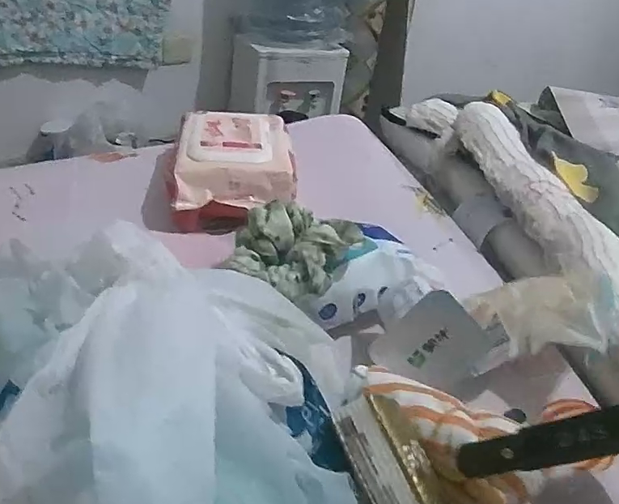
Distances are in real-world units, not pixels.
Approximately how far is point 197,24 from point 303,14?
33.7 cm

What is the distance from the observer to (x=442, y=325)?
0.35 m

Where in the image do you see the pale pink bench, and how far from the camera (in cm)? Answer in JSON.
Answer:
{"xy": [330, 168], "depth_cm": 62.1}

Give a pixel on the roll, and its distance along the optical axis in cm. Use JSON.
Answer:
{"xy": [442, 432], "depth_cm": 26.4}

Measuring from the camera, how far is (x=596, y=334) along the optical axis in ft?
1.13

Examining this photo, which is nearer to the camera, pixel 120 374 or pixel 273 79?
pixel 120 374

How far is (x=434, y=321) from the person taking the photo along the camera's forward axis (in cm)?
35.2

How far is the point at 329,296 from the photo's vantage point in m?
0.38

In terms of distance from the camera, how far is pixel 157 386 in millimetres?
205

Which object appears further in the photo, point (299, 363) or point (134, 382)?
point (299, 363)

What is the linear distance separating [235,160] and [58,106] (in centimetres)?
133.4

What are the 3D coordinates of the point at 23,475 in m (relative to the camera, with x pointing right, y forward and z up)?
(-0.100, 0.179, -0.071)

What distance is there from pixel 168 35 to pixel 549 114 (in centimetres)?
124.6

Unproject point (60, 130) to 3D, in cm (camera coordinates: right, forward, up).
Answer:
(-70.8, 160.0, 36.9)

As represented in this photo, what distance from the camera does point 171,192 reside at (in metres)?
0.52

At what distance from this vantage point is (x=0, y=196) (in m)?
0.56

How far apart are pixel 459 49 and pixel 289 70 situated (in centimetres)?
66.6

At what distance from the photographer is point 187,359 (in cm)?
21.7

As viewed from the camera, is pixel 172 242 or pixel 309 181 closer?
pixel 172 242
